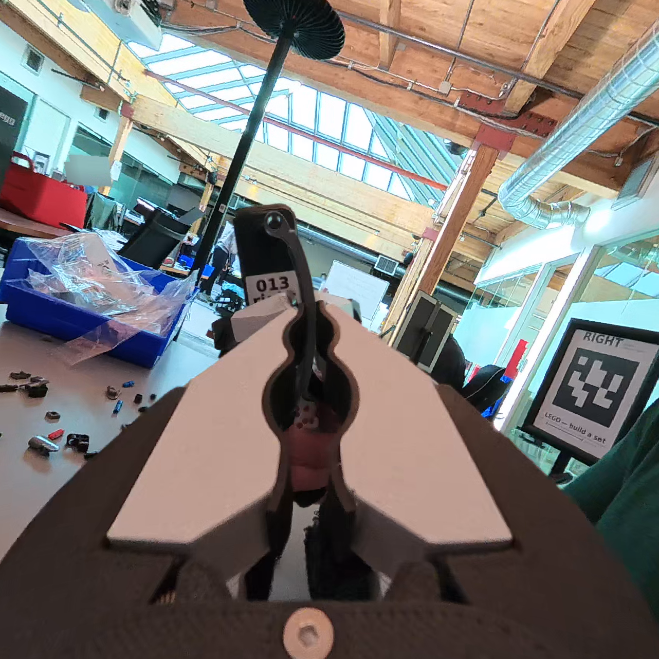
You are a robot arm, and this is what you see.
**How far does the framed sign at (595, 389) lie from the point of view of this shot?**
It's about 3 ft away.

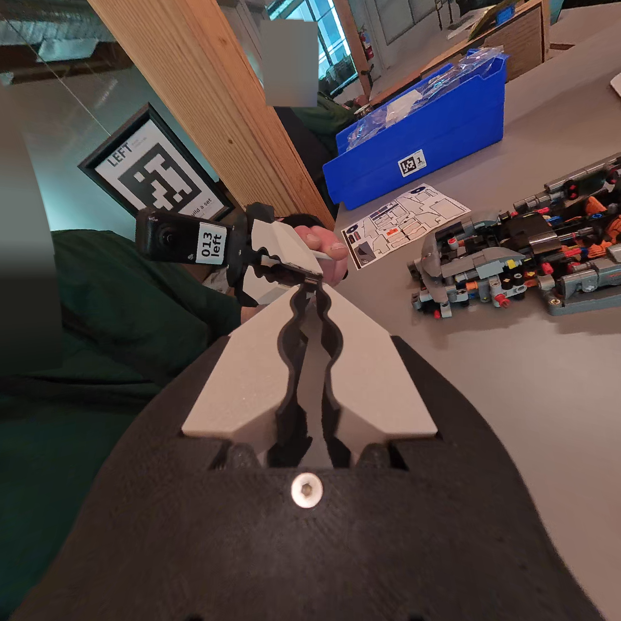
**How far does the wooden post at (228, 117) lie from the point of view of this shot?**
It's about 2 ft away.

